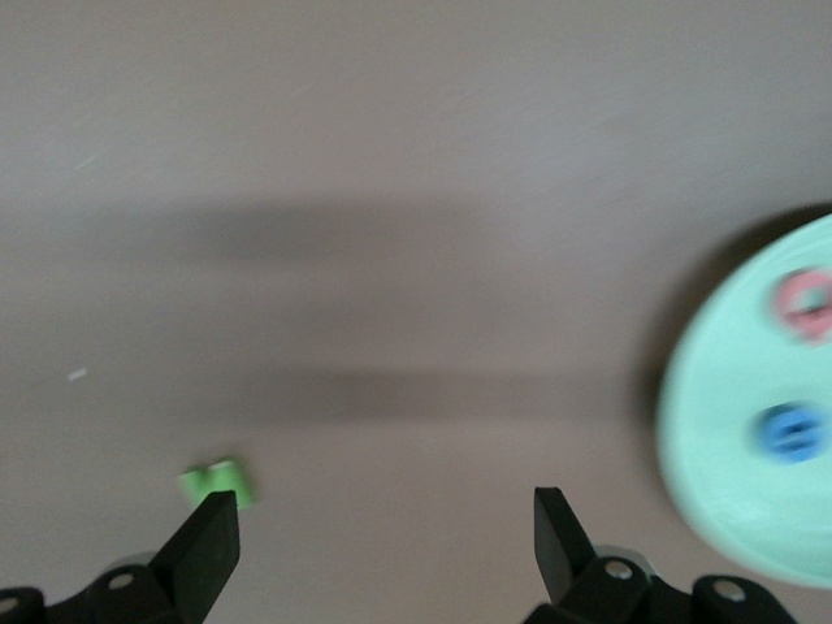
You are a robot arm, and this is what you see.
The gripper is lined up with the pink-red letter at (802, 302) once it moves 20.2 cm to the right and 5.6 cm up.
Relative to the jaws, the side-to-side position of the blue letter at (789, 432) is 20.4 cm to the right.
Measured from the camera, the pink-red letter at (802, 302) is 24.7 cm away.
Along the tool axis, the blue letter at (789, 432) sits beyond the tool tip by 9.2 cm.
